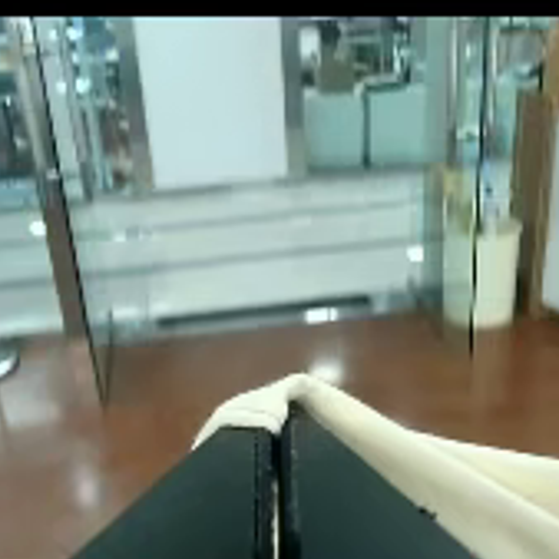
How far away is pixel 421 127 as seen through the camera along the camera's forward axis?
2.121 m

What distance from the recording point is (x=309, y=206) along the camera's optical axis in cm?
220.8

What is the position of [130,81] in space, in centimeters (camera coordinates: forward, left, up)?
(196.7, 36.4, 48.6)

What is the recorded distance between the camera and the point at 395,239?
226.8 centimetres

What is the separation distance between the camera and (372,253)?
228.0 cm

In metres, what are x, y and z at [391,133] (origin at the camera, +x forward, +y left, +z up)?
(2.129, -0.299, 0.388)

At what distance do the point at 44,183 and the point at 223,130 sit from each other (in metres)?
0.471

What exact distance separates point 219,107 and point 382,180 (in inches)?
19.10

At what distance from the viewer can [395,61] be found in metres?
2.038

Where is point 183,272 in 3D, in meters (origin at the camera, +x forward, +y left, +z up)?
(2.226, 0.268, 0.018)

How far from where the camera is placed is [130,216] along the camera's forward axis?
2.125m

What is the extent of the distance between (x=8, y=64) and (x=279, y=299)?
944 mm

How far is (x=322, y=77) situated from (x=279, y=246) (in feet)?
1.572

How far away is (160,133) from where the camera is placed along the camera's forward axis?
6.711ft

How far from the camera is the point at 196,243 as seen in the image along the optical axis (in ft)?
7.219

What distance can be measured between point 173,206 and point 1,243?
455mm

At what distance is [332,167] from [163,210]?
18.46 inches

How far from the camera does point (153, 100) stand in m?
2.006
